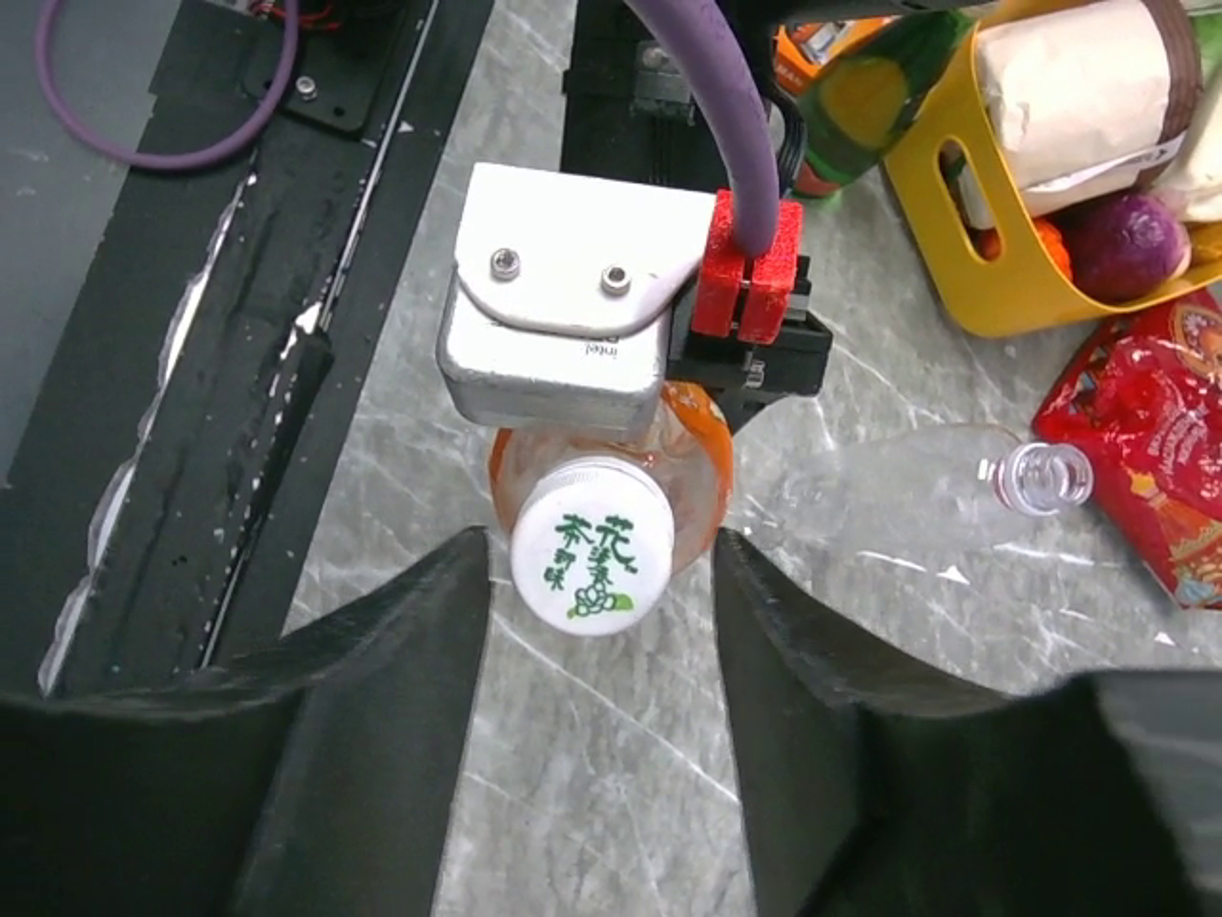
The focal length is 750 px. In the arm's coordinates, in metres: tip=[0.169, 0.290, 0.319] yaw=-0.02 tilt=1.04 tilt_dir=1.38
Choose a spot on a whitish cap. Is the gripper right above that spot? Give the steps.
Whitish cap: pixel (589, 547)
Going straight down, the gripper lands at: (598, 547)
Gap right in the image: about -0.005 m
Gap up in the image: about 0.000 m
Image right, in the arm's axes = (cos(yaw), sin(yaw)) = (cos(-0.02), sin(-0.02)) = (1.000, -0.020)
Image up, in the arm's axes = (-sin(yaw), cos(yaw)) = (0.020, 1.000)
Move = gap right * image right + gap up * image up = -0.005 * (1.000, -0.020) + 0.000 * (0.020, 1.000) = (-0.005, 0.000) m
New position = tip + move = (0.169, 0.290) + (-0.005, 0.000) = (0.164, 0.290) m
Length of the move = sqrt((-0.005)^2 + 0.000^2) = 0.005 m
Lined up (within 0.02 m)? 0.005 < 0.02, so yes
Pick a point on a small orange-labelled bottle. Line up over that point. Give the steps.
Small orange-labelled bottle: pixel (701, 465)
Going straight down, the gripper lands at: (598, 547)
Gap right in the image: about 0.029 m
Gap up in the image: about 0.020 m
Image right, in the arm's axes = (cos(yaw), sin(yaw)) = (cos(-0.02), sin(-0.02)) = (1.000, -0.020)
Image up, in the arm's axes = (-sin(yaw), cos(yaw)) = (0.020, 1.000)
Move = gap right * image right + gap up * image up = 0.029 * (1.000, -0.020) + 0.020 * (0.020, 1.000) = (0.029, 0.019) m
New position = tip + move = (0.169, 0.290) + (0.029, 0.019) = (0.198, 0.309) m
Length of the move = sqrt(0.029^2 + 0.019^2) = 0.035 m
Already lined up (within 0.02 m)? 0.035 >= 0.02, so no
